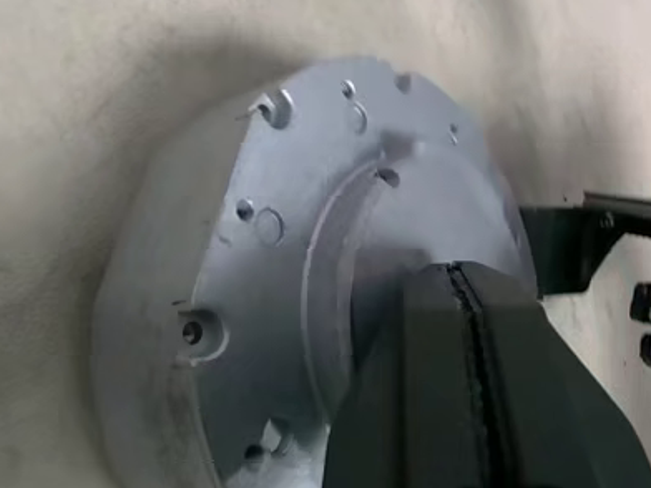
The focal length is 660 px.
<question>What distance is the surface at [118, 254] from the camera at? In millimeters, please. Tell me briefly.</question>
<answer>In this image, the depth of the surface at [118, 254] is roughly 101 mm.</answer>
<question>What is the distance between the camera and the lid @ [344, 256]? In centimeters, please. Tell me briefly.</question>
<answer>From the lens, the lid @ [344, 256] is about 9.8 cm away.</answer>
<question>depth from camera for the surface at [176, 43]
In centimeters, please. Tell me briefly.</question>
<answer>From the lens, the surface at [176, 43] is about 11.7 cm away.</answer>
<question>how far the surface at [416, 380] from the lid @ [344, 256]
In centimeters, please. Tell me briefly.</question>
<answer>The 3D distance between the surface at [416, 380] and the lid @ [344, 256] comes to 3.3 cm.</answer>
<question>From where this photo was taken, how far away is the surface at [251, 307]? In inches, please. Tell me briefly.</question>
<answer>The depth of the surface at [251, 307] is 3.5 in.</answer>
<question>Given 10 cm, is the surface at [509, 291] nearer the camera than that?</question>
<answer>Yes.</answer>
